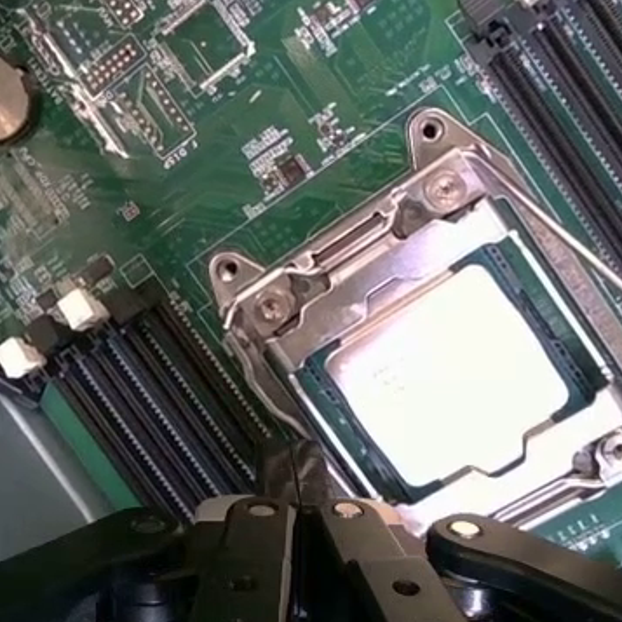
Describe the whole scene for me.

A wrist or gripper camera looks down at a green circuit board with a processor seated in a metal socket frame. Banks of dark memory slots sit on either side of the socket, and part of a round metallic object shows at the left edge. Black gripper jaws reach in from the bottom of the frame.

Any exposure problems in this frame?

Yes, the processor's top is blown out to white.

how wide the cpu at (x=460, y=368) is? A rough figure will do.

4 cm

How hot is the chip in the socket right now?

Can't tell from a photo.

